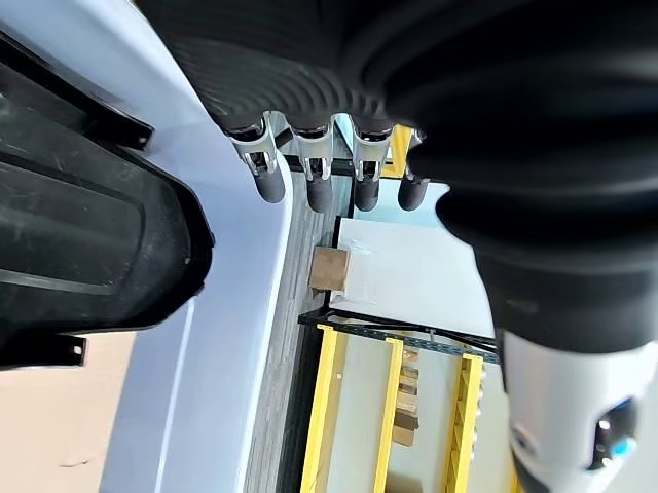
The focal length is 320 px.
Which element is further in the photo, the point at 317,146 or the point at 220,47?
the point at 317,146

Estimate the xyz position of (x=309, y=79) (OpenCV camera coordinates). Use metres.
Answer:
(-0.006, -0.042, 0.074)

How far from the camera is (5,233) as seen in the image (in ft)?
0.439

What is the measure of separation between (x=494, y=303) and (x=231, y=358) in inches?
10.27

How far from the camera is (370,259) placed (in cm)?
127.1

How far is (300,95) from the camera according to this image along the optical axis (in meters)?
0.081

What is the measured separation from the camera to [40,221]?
0.145 meters

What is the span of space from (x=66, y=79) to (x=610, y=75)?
0.193 m

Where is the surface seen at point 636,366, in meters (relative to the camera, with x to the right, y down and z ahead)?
(0.053, 0.018, 0.057)

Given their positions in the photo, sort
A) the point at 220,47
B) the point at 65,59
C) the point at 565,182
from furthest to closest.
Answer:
1. the point at 65,59
2. the point at 220,47
3. the point at 565,182

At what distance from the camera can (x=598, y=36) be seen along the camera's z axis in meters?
0.040

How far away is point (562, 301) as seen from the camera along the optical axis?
0.177ft

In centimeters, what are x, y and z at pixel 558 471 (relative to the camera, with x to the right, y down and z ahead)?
(4.6, 4.3, 6.7)

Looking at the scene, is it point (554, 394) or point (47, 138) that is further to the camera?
point (47, 138)

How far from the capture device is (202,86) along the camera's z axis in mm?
83

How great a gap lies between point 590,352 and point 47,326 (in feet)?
0.713

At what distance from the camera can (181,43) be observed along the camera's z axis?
6.8 centimetres

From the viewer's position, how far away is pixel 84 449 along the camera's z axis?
0.694 ft

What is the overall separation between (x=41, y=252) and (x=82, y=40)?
0.094m

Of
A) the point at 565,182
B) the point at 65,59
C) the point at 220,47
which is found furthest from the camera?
the point at 65,59

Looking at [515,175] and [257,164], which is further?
[257,164]
